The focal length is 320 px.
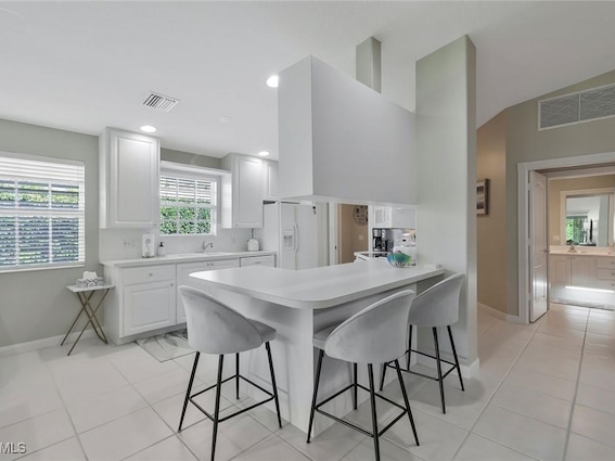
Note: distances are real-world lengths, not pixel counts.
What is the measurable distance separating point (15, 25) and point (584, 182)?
8.01 meters

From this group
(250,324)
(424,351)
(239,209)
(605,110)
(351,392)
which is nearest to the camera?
(250,324)

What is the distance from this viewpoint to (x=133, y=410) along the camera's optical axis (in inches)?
86.4

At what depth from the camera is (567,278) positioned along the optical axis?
5849 millimetres

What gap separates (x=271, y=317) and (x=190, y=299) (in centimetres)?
59

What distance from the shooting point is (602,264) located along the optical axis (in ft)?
18.2

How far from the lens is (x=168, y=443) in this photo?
186 cm

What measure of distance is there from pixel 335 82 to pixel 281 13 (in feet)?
1.78

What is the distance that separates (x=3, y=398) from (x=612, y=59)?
19.6 ft

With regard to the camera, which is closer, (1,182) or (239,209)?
(1,182)

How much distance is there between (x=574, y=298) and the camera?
544 centimetres

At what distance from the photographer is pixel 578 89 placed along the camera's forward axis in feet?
11.9

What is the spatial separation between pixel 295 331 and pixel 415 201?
1.60m

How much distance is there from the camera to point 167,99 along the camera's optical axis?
3.00 m

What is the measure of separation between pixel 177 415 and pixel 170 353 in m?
1.24

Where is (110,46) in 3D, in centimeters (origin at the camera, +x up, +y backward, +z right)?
(128, -217, -137)

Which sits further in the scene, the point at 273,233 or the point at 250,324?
the point at 273,233

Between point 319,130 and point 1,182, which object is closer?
point 319,130

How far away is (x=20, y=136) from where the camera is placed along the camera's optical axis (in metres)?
3.32

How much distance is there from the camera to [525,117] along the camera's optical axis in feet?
13.2

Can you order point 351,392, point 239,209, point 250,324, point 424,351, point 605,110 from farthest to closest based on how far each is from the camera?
1. point 239,209
2. point 605,110
3. point 424,351
4. point 351,392
5. point 250,324

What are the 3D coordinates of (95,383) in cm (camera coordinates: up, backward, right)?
(-126, -259, -175)

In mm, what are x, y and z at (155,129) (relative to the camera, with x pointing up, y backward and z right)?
(1205, -3765, -1817)
